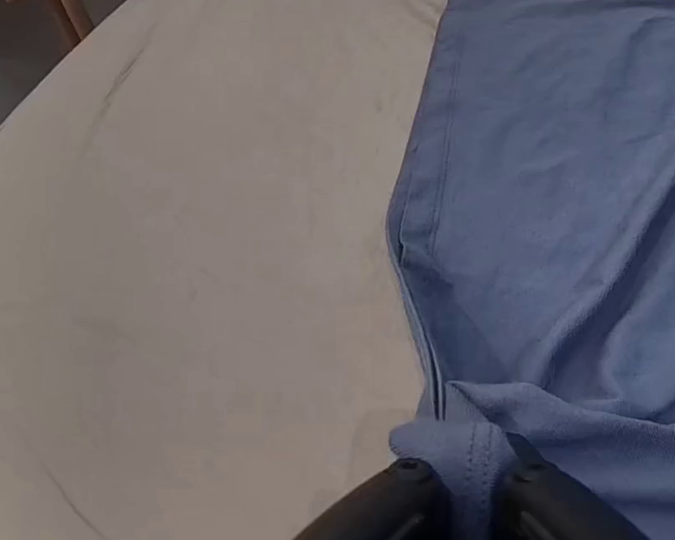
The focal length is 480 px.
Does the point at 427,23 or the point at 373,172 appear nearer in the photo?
the point at 373,172

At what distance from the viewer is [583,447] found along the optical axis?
151 millimetres

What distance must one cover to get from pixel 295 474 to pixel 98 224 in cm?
25.1

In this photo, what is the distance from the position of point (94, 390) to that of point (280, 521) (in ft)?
0.462

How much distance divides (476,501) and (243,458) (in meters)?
0.145

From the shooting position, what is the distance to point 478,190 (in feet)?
0.833

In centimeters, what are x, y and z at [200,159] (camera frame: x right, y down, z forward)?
(-10.6, -7.9, 35.0)

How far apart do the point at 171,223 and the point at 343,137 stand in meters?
0.130

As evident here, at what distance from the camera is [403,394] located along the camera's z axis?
0.204m

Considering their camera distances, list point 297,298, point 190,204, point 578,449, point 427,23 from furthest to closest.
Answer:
1. point 427,23
2. point 190,204
3. point 297,298
4. point 578,449

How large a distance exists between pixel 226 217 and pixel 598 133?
23.9 cm

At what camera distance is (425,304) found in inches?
8.87

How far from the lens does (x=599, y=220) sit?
21.7 cm

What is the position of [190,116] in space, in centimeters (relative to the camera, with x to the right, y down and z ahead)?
(-13.2, -12.8, 39.5)

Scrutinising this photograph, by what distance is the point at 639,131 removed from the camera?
242 millimetres

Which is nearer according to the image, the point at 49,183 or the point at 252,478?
the point at 252,478

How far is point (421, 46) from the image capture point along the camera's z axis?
35.9 centimetres

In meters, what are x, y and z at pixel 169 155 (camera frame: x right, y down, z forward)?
(-0.138, -0.087, 0.368)

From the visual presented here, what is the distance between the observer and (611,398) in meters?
0.167

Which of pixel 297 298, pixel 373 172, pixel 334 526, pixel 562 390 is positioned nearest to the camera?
pixel 334 526

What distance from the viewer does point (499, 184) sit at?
252mm

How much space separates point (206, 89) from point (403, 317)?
305 millimetres

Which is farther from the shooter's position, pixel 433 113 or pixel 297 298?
pixel 433 113
